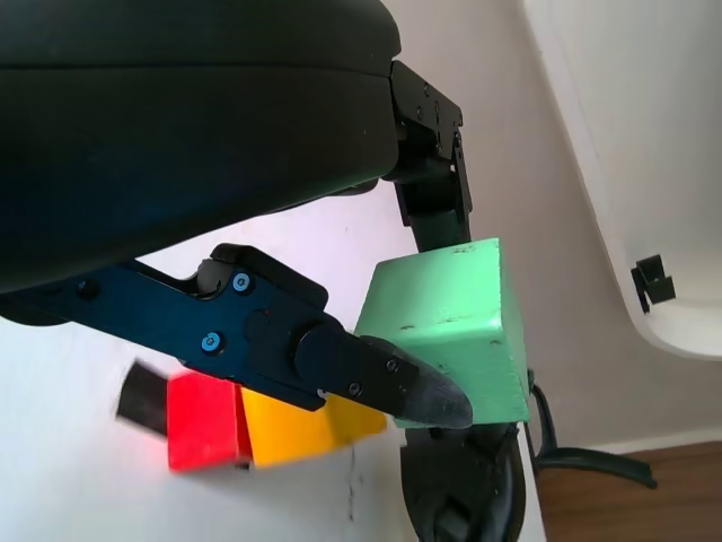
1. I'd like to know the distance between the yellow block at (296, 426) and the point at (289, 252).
Approximately 16.0 centimeters.
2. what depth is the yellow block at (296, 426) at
About 18.1 centimeters.
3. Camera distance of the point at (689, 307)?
Close to 85.1 centimeters.
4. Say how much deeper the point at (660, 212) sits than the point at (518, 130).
I'd say 11.8 centimeters.
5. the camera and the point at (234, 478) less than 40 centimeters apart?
Yes.
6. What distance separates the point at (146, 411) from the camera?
Close to 20.3 centimeters.
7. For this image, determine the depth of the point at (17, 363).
About 16.9 centimeters from the camera.
